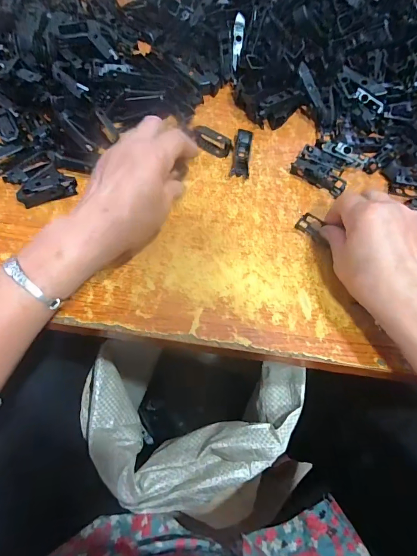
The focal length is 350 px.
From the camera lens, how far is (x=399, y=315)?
0.261m

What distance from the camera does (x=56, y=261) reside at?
25.1 centimetres

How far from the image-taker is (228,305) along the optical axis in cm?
32.2

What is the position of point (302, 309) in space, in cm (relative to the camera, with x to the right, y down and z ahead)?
(8.6, 2.9, 32.6)

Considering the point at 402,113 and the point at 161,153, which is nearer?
the point at 161,153

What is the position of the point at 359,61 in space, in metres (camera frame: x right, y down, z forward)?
(0.187, -0.268, 0.431)

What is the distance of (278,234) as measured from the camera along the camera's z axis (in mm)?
359

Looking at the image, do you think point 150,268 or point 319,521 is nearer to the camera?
point 150,268

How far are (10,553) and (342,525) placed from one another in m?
0.366

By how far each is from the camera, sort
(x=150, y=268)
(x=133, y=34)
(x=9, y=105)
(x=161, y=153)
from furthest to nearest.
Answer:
(x=133, y=34), (x=9, y=105), (x=150, y=268), (x=161, y=153)

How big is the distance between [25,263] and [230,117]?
303mm

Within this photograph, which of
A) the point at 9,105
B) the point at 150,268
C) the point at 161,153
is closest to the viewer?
the point at 161,153

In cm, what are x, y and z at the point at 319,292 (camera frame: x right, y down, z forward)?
(10.5, 1.3, 33.4)

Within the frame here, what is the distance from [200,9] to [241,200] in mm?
284

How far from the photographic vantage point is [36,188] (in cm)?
33.8

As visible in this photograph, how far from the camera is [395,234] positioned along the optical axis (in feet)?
0.889

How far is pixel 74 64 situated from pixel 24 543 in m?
0.535

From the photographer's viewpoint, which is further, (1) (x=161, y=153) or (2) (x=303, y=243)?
(2) (x=303, y=243)

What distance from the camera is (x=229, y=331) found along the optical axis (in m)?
0.311

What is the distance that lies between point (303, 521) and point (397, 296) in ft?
1.044

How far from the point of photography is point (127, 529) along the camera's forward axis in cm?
40.1

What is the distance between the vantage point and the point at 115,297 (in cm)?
31.8

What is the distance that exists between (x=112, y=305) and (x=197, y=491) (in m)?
0.228
